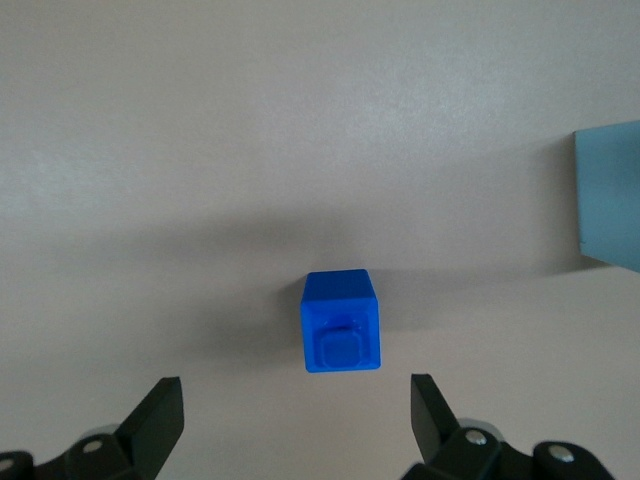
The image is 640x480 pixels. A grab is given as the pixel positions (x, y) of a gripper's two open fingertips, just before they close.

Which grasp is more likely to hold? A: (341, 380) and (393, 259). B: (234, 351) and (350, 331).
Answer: A

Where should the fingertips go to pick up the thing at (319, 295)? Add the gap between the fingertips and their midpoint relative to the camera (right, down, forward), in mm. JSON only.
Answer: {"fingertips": [[288, 320], [392, 315]], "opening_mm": 68, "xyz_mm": [10, 50, 251]}

